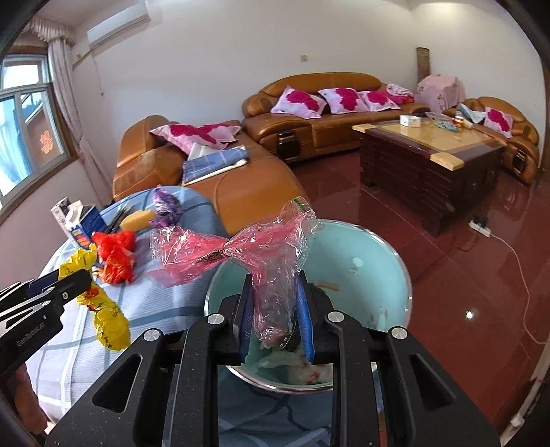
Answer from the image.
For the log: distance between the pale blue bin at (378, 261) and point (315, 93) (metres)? 2.445 m
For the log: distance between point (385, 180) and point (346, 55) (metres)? 2.376 m
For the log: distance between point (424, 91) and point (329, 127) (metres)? 2.393 m
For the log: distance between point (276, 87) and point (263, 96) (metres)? 0.196 m
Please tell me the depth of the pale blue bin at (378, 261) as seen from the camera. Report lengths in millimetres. 241 mm
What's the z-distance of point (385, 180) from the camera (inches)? 47.8 in
